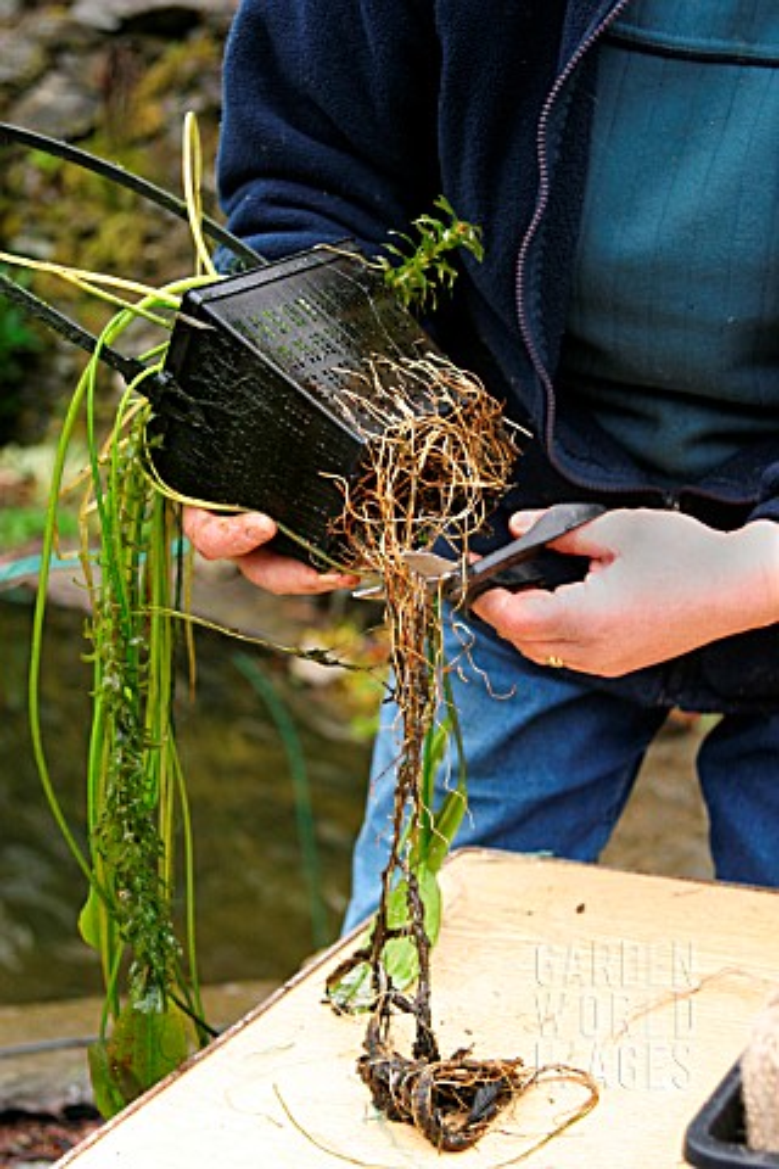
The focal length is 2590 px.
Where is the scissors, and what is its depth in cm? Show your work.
Pixel: (507, 561)
Edge pixels: (354, 595), (604, 510)
Size in pixels = sqrt((604 - 354)^2 + (595 - 510)^2) = 264 px
True size: about 16.4 cm
Distance = focal length * true size / size in pixels = 2590 * 16.4 / 264 = 160.9 cm
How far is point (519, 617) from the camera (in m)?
1.608
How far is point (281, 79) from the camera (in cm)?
177.3
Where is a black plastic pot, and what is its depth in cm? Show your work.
Pixel: (278, 388)
Edge pixels: (217, 502), (351, 254)
Size in pixels = sqrt((351 - 217)^2 + (502 - 254)^2) = 282 px
True size: about 16.7 cm
Distance = focal length * true size / size in pixels = 2590 * 16.7 / 282 = 153.4 cm
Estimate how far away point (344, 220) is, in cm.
174.2
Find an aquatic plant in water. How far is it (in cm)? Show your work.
Pixel: (127, 712)
Edge pixels: (135, 1092), (186, 127)
Size in pixels = sqrt((186 - 135)^2 + (1092 - 127)^2) = 966 px
True size: about 60.9 cm
Distance = focal length * true size / size in pixels = 2590 * 60.9 / 966 = 163.3 cm
